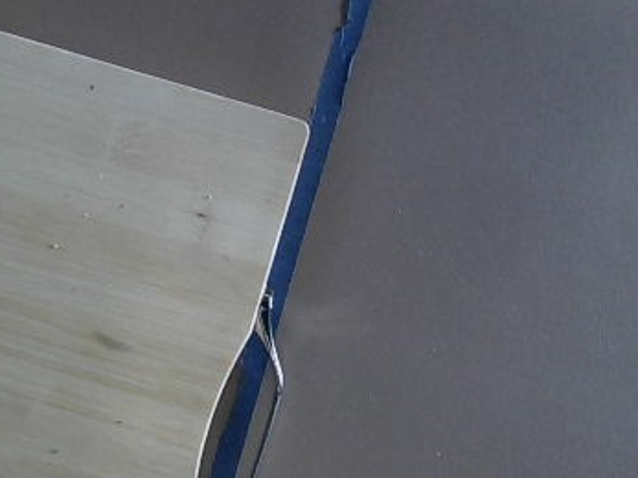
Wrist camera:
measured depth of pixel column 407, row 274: 33.9 cm
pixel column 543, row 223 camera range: 34.4 cm
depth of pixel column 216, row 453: 33.0 cm
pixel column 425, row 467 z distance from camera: 34.0 cm
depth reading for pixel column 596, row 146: 34.6 cm
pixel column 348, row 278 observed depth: 33.6 cm
